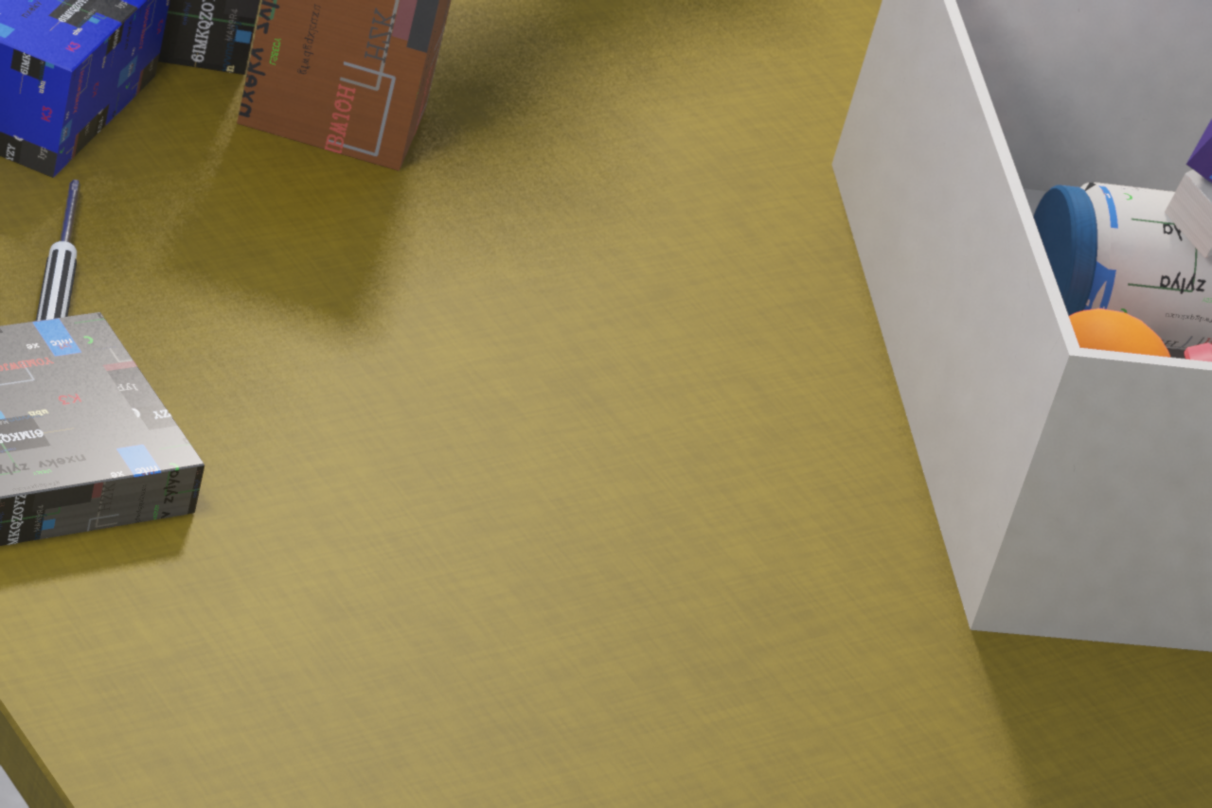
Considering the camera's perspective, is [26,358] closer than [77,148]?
Yes

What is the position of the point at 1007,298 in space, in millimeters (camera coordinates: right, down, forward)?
(196, -51, 2035)

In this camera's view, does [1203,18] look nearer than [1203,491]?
No

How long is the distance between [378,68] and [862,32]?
0.38m

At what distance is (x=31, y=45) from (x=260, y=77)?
142mm

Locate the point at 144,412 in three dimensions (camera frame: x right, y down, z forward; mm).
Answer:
(-219, 4, 1981)

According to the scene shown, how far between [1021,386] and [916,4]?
12.04 inches

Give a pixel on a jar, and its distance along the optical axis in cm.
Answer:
(1127, 259), 220.7 cm

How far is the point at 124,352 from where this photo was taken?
2015 mm

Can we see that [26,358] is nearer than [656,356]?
Yes

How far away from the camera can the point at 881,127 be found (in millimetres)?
2268

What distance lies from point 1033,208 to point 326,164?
40.9cm

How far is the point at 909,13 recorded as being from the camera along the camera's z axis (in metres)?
2.24

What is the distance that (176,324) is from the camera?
209.4cm

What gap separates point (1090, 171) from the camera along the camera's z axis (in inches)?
93.34

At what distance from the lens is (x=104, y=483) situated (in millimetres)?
1935

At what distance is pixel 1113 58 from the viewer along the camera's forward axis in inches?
91.51

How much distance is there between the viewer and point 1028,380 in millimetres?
1994
